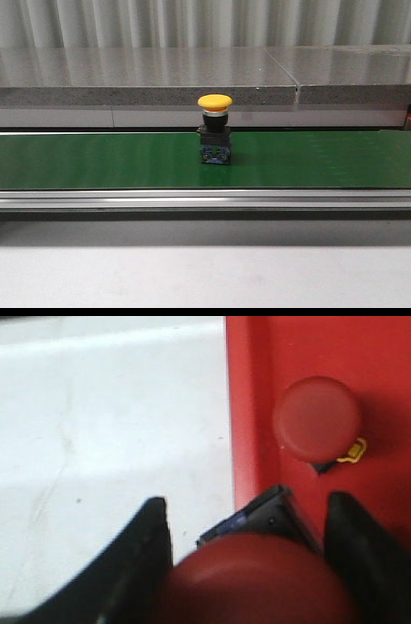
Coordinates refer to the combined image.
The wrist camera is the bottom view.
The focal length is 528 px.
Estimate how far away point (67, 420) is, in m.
0.321
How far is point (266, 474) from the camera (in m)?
0.279
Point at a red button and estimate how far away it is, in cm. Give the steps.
Pixel: (255, 592)
Edges: (159, 597), (350, 597)
Size in the image = 350 - 159 = 191 px
True size: about 3.2 cm
Depth = focal length * true size / size in the image = 528 * 3.2 / 191 = 8.8 cm
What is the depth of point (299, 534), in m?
0.140
